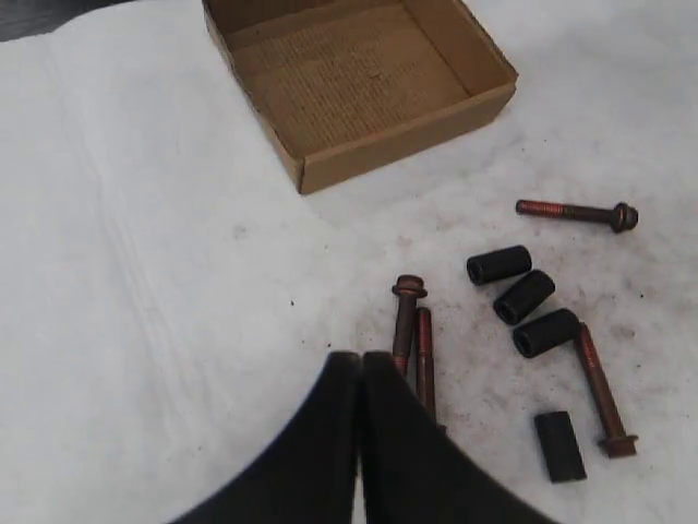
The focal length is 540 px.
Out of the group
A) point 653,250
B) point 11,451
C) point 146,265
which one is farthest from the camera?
point 653,250

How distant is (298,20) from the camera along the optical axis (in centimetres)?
39.4

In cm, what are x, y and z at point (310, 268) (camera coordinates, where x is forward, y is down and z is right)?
(31.2, 1.7, -2.3)

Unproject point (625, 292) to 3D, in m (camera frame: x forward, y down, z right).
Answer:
(0.331, 0.033, 0.168)

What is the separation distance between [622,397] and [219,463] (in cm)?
21.7

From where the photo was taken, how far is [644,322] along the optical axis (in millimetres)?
322

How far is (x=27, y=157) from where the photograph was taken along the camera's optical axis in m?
0.32

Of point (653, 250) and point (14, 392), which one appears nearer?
point (14, 392)

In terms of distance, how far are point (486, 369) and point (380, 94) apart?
0.19m

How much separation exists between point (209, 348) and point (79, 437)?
7.1cm

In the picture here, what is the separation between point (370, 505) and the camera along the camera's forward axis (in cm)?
9.7

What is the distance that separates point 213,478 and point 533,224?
0.24 meters

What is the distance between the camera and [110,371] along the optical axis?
0.895 ft

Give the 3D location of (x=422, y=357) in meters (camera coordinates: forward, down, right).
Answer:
(0.284, 0.063, 0.038)

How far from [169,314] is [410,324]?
129mm

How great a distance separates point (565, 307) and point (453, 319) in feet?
0.23

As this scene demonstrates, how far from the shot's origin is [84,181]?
31.8 cm

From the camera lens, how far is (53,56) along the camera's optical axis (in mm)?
357

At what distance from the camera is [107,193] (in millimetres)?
316

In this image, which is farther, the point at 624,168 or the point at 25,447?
the point at 624,168

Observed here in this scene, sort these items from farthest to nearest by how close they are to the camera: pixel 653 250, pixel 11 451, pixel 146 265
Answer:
1. pixel 653 250
2. pixel 146 265
3. pixel 11 451

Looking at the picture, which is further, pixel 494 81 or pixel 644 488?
pixel 494 81

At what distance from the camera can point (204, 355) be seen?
11.09 inches
